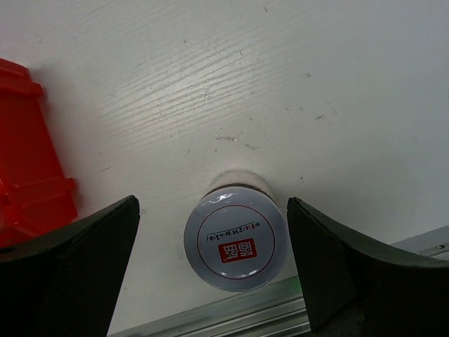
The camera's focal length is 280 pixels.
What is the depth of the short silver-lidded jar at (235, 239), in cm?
16.4
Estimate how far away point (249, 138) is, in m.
0.24
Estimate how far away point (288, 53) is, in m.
0.23
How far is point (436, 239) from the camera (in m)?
0.24
